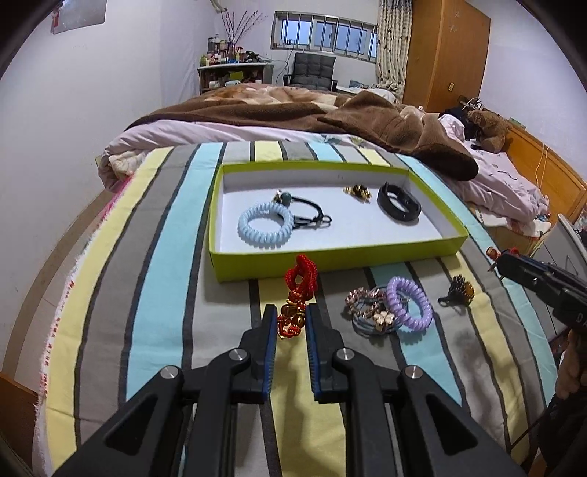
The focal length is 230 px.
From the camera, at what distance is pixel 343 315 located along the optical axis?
17.0 centimetres

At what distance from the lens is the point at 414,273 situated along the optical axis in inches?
8.08

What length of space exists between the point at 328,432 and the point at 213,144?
0.45 meters

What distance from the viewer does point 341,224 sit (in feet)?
0.79

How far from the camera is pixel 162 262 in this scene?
0.613 ft

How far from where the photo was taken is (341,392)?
2.55 inches

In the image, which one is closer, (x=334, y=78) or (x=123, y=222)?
(x=123, y=222)

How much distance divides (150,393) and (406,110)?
119.6 centimetres

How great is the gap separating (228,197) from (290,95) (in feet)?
3.48

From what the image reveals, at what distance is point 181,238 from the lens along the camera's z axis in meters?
0.21

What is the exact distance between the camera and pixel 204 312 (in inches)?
6.31

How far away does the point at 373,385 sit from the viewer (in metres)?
0.06

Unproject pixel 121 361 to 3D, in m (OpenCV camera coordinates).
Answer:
(-0.126, 0.081, 0.119)

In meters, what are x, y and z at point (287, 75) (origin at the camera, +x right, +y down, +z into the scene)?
(-0.022, -1.942, 1.911)

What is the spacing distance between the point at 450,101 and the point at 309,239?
222.7 cm

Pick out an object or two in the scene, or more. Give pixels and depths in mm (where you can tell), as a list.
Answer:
- purple spiral tie [409,306]
- brown blanket [367,121]: 629 mm
- gold brooch [358,192]: 277 mm
- black band [398,207]
- pale blue spiral tie [265,231]
- flower charm [385,319]: 151 mm

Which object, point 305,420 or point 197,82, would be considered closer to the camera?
point 305,420

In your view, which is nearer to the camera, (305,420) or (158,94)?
(305,420)
